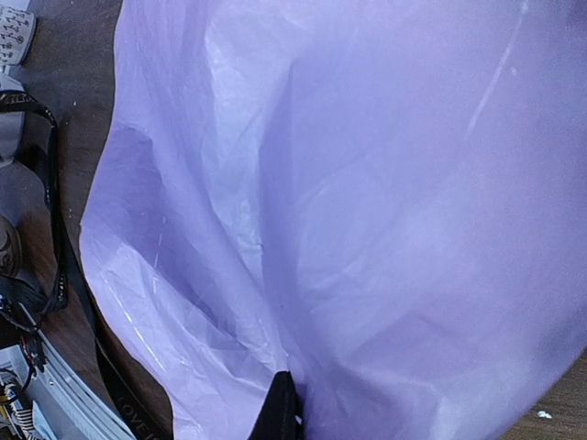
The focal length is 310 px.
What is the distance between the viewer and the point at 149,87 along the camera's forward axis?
0.151 meters

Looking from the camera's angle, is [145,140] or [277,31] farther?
[145,140]

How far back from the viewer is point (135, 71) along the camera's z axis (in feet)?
0.518

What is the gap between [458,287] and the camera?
10.9 cm

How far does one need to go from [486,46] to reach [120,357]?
0.308 m

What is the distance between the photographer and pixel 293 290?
126 millimetres

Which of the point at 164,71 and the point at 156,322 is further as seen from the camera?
the point at 164,71

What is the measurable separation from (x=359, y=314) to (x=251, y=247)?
5.3 cm

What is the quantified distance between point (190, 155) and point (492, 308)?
0.488ft

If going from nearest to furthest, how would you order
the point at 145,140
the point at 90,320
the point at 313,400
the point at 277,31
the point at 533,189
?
1. the point at 313,400
2. the point at 533,189
3. the point at 277,31
4. the point at 145,140
5. the point at 90,320

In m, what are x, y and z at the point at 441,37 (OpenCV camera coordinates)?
(0.062, -0.078, 0.109)

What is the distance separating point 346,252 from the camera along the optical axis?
4.96 inches

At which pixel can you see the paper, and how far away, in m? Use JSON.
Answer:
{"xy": [385, 184], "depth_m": 0.123}

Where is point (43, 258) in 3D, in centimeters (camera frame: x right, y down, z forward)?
(-28.0, 4.4, 26.0)

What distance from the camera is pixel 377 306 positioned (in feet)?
0.391

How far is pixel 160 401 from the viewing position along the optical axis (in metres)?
0.190

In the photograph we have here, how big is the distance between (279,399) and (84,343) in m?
0.268

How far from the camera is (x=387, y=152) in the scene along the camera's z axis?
0.122 meters
